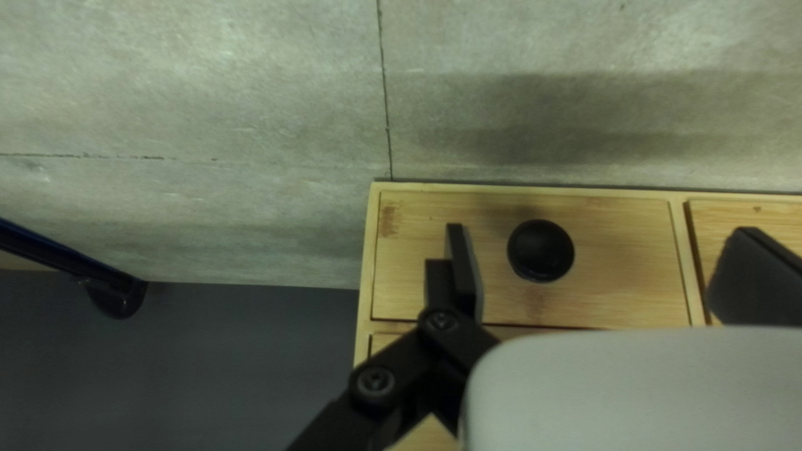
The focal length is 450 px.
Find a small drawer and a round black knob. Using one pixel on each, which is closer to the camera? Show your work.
Small drawer: at (618, 250), depth ≈ 22.5 cm
Round black knob: at (540, 250), depth ≈ 20.3 cm
Compare the depths: 20.3 < 22.5
Closer to the camera: round black knob
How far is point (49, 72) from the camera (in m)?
0.177
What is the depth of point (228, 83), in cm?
17.9
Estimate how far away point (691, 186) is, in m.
0.240
